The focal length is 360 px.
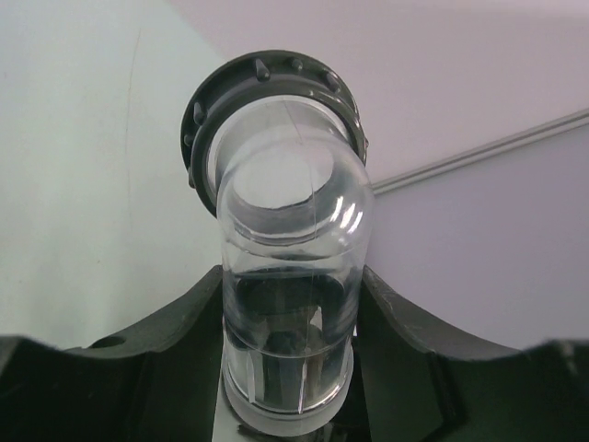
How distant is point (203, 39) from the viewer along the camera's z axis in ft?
1.700

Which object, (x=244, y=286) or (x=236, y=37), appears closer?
(x=244, y=286)

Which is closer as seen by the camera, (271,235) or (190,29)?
(271,235)

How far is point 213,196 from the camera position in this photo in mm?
128

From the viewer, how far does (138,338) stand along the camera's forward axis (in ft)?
0.253

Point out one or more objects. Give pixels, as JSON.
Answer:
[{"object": "clear elbow pipe", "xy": [294, 267]}, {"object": "dark grey ring nut", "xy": [267, 74]}]

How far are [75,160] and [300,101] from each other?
0.832ft

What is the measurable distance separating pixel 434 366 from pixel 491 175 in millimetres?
930

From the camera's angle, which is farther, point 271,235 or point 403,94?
point 403,94

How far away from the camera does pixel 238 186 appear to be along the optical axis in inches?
4.18

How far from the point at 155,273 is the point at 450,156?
31.62 inches

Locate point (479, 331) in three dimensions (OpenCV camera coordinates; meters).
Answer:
(0.396, 0.234, 0.789)

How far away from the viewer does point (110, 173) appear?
1.066ft

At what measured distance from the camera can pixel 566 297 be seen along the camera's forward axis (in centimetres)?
72.4

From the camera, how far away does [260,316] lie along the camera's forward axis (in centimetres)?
11.7

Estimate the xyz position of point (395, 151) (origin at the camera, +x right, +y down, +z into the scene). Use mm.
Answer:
(234, -178, 882)

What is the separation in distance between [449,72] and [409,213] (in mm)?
386

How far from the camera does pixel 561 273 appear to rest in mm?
741
